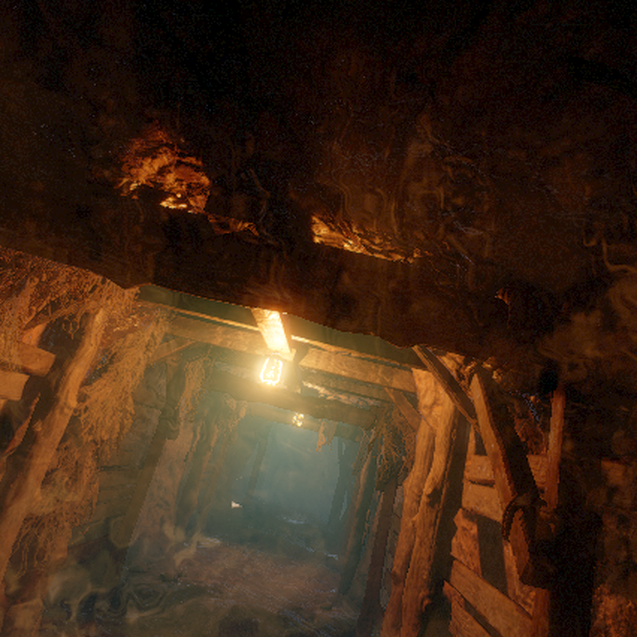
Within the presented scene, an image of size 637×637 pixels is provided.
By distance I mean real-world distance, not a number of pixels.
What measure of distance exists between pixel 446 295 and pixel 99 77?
6.82ft

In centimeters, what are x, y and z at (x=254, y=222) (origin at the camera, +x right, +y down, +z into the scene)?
(-32, -51, 249)

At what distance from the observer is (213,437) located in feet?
40.5

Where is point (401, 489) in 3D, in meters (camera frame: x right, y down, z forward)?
(1.76, 3.53, 10.01)

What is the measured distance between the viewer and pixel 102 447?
625 cm

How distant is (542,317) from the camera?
7.91ft

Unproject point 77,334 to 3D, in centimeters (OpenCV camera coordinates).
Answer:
(-258, 15, 536)

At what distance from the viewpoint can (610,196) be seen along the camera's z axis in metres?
2.26

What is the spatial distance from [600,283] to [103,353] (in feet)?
19.1

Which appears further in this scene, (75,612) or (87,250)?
(75,612)

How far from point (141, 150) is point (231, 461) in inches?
661

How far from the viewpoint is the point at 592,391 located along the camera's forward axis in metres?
2.43

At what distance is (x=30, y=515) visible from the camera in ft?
18.6

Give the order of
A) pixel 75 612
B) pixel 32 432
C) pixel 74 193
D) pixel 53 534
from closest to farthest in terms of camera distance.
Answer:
pixel 74 193
pixel 32 432
pixel 53 534
pixel 75 612

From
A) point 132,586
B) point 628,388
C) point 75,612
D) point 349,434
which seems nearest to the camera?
point 628,388

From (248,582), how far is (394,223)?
10.7 m

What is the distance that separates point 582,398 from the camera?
2.50 metres

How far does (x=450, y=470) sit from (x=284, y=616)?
5838 mm

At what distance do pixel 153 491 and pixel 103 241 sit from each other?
32.4 ft

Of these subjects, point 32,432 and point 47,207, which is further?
point 32,432

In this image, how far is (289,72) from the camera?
202 centimetres

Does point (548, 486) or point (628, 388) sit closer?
point (628, 388)

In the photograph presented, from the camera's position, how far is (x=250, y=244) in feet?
8.14
